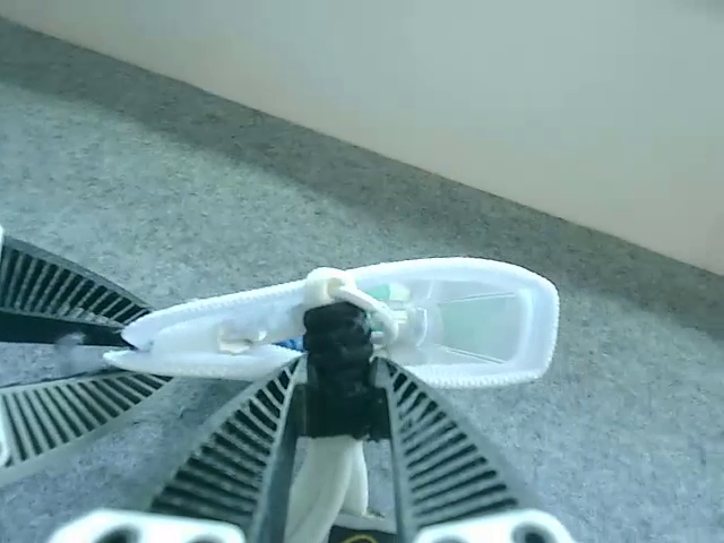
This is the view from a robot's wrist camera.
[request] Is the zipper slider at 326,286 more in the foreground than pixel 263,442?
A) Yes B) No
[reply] B) No
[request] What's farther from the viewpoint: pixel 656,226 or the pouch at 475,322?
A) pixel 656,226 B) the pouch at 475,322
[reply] A) pixel 656,226
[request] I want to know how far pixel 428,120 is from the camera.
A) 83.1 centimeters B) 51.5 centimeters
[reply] B) 51.5 centimeters
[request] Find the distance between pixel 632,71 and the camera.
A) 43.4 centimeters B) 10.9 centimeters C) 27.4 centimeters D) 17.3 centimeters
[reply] A) 43.4 centimeters
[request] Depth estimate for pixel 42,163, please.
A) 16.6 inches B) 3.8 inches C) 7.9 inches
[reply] A) 16.6 inches
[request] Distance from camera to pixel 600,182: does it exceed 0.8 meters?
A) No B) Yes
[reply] A) No
